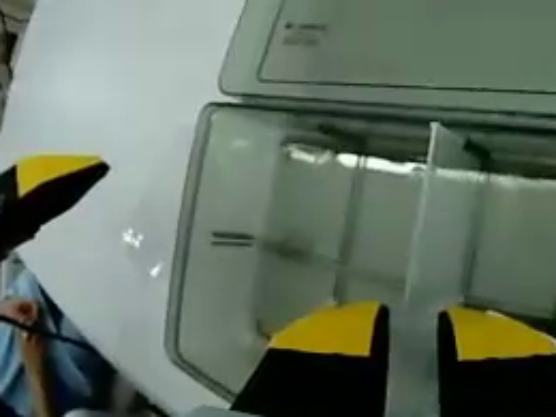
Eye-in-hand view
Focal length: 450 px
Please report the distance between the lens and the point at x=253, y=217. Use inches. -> 8.4 in
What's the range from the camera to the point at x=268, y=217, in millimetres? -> 216 mm
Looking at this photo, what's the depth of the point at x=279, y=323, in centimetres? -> 21.0 cm
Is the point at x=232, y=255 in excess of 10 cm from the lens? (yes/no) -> yes
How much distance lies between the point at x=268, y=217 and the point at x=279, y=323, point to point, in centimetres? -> 5.1 cm
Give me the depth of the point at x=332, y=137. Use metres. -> 0.193 m
